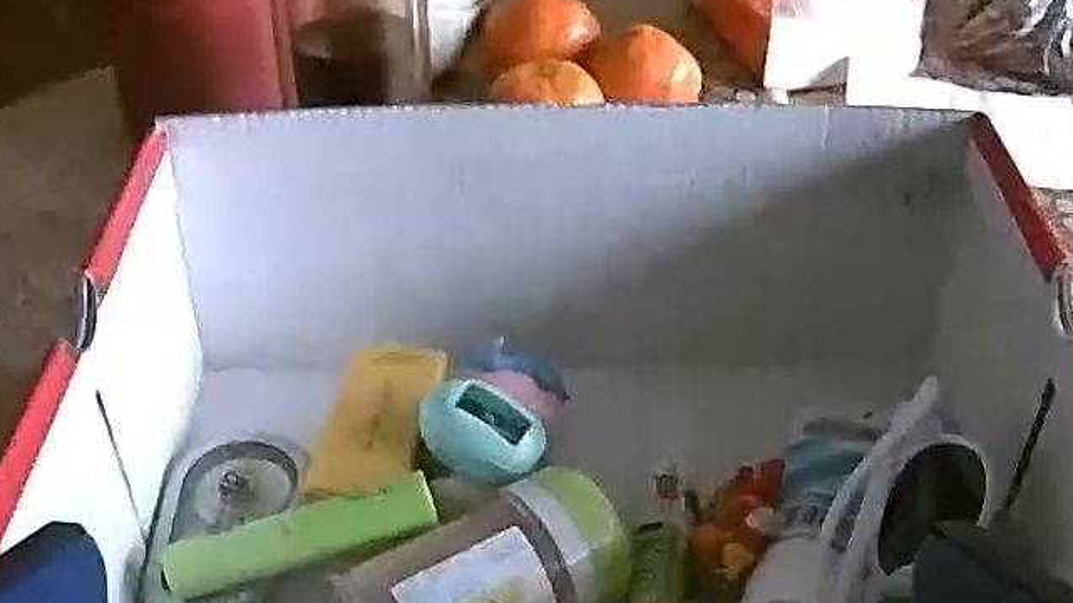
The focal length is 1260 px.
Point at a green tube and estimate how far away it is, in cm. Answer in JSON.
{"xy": [300, 543], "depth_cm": 34.4}
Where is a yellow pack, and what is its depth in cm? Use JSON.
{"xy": [379, 417], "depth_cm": 38.9}
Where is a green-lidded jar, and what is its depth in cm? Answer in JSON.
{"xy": [509, 568], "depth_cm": 32.7}
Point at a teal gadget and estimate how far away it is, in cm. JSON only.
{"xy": [484, 426], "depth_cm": 36.8}
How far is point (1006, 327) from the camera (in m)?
0.36
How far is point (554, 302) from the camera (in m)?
0.44
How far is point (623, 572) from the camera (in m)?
0.34
